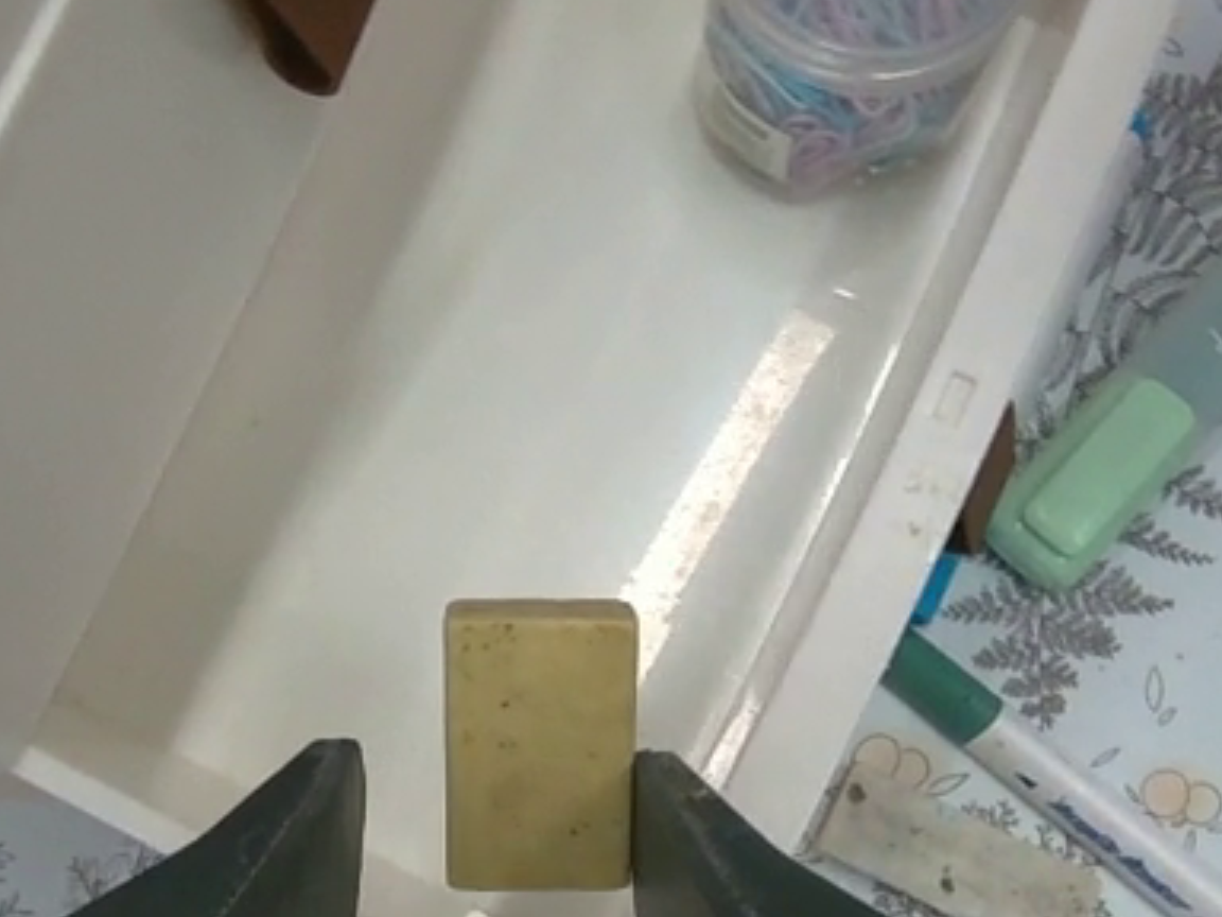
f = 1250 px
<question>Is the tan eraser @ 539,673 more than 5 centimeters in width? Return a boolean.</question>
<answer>false</answer>
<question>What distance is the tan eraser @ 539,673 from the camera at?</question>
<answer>14.3 centimeters</answer>
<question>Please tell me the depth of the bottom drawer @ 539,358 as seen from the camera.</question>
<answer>27.6 centimeters</answer>
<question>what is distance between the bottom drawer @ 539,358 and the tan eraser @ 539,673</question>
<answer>14.8 centimeters</answer>
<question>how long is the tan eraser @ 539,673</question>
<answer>3.4 centimeters</answer>
